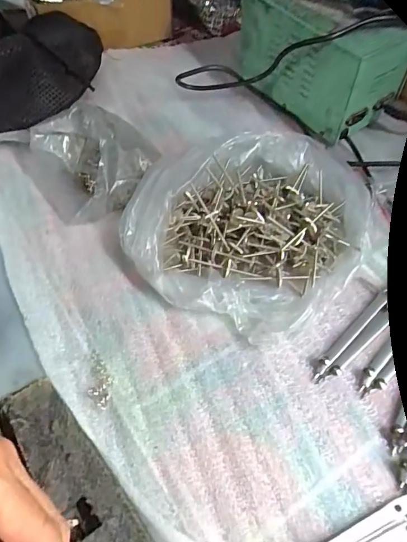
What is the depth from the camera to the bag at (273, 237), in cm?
35.9
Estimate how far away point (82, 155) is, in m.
0.381
